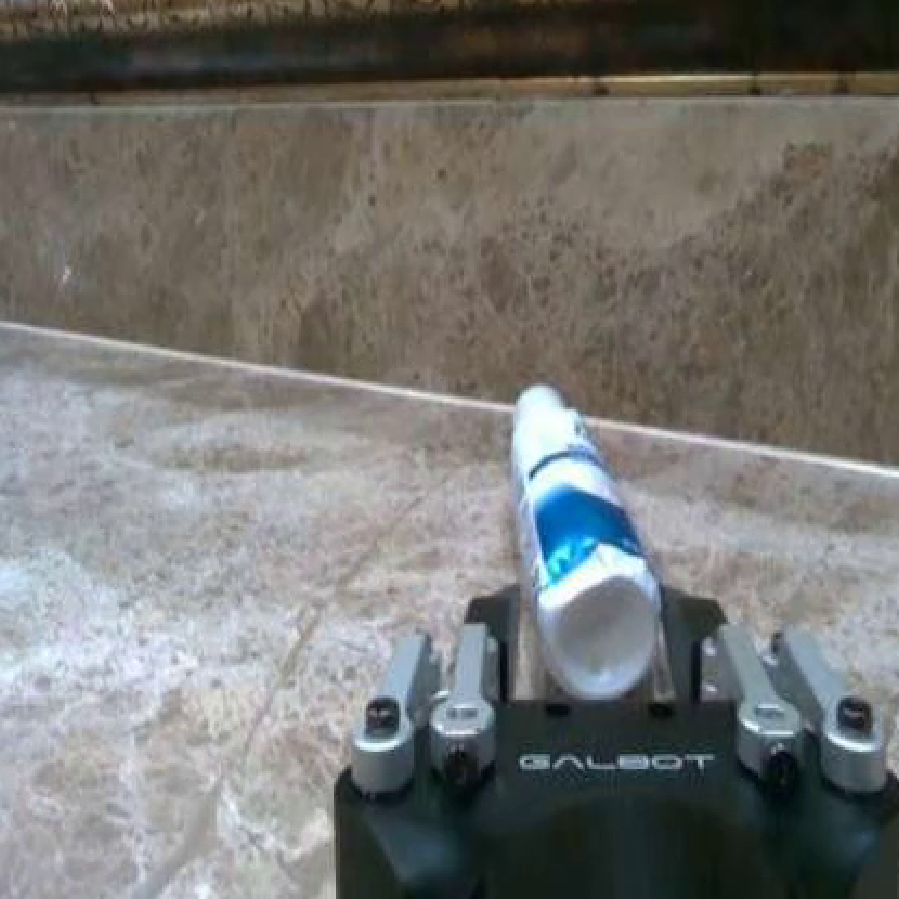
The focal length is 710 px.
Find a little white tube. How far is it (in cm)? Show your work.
Pixel: (572, 531)
Endpoints: (520, 552), (637, 530)
Size in pixels = sqrt((637 - 520)**2 + (552 - 530)**2) = 119 px
Actual size ~ 3.9 cm
Depth = focal length * actual size / size in pixels = 710 * 3.9 / 119 = 23.3 cm
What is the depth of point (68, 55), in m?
0.447
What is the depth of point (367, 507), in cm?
31.5
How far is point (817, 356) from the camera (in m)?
0.317
